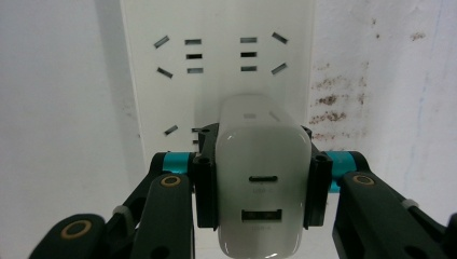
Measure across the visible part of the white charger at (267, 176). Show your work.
True size ~ 3.0 cm
Endpoints: (217, 176), (307, 176)
Apparent size = 307 - 217 = 90 px
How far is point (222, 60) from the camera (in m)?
0.11
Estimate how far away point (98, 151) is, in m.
0.15
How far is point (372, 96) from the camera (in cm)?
14.4
